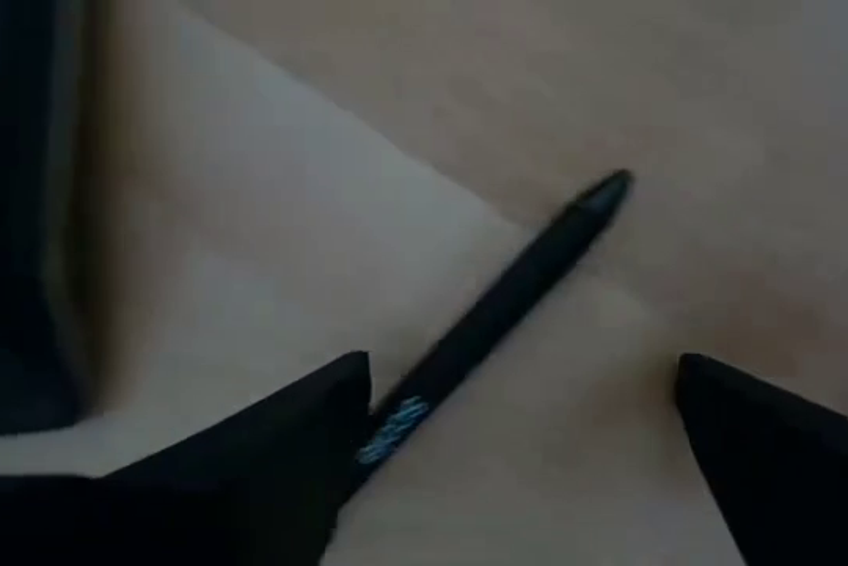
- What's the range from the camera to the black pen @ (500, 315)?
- about 10.7 cm
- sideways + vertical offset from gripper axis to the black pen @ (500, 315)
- left 0.7 cm, up 1.2 cm
